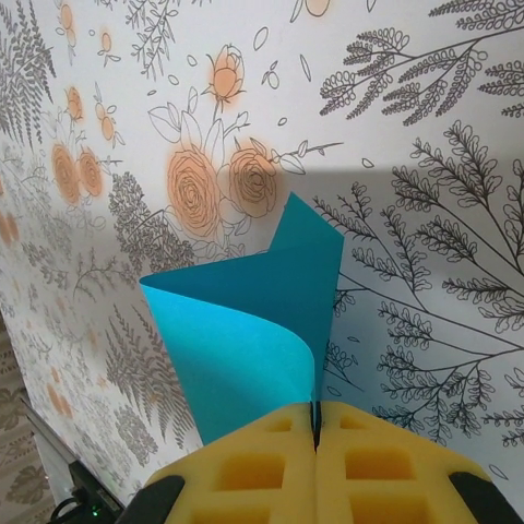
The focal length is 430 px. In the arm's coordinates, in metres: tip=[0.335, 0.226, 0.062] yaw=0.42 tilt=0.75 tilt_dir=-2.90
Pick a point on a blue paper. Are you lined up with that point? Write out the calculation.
Blue paper: at (245, 322)
Spot straight below the gripper: (426, 339)
Offset right in the image: about -0.035 m
Offset up in the image: about 0.010 m
Image right, in the arm's axes = (cos(yaw), sin(yaw)) = (cos(0.42), sin(0.42)) = (0.913, 0.408)
Image up, in the arm's axes = (-sin(yaw), cos(yaw)) = (-0.408, 0.913)
Move = offset right * image right + offset up * image up = -0.035 * (0.913, 0.408) + 0.010 * (-0.408, 0.913) = (-0.036, -0.005) m
Target = tip + move = (0.335, 0.226) + (-0.036, -0.005) = (0.299, 0.221) m
Distance to move = sqrt((-0.036)^2 + (-0.005)^2) = 0.036 m
Lined up (within 0.02 m)? 0.036 >= 0.02, so no
